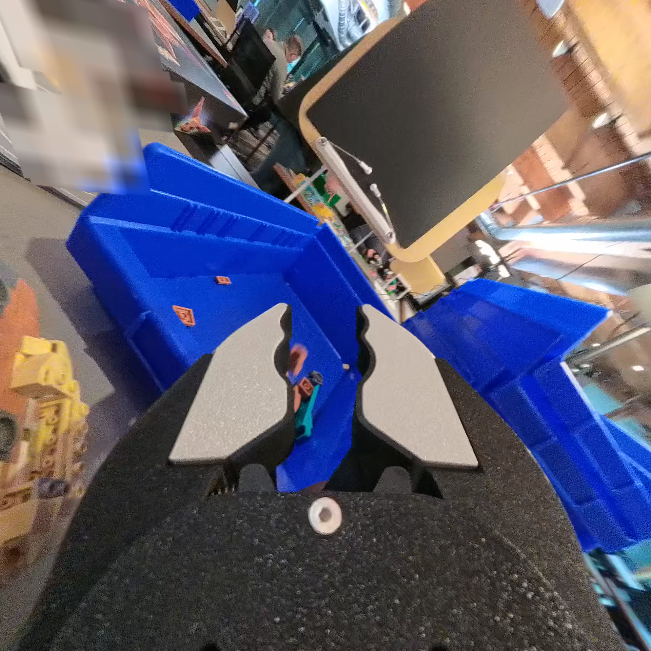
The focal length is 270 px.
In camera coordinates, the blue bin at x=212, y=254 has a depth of 9.8 inches.
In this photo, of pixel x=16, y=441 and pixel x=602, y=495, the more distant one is pixel x=602, y=495.
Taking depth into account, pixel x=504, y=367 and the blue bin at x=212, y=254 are 11.0 inches apart.
